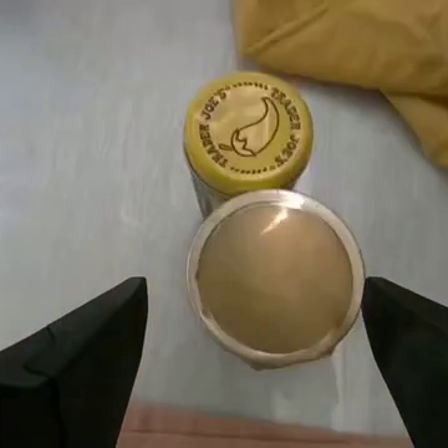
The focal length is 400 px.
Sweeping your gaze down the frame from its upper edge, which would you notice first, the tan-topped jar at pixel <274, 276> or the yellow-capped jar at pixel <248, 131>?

The yellow-capped jar

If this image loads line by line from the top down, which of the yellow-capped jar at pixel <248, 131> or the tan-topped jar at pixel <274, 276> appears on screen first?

The yellow-capped jar

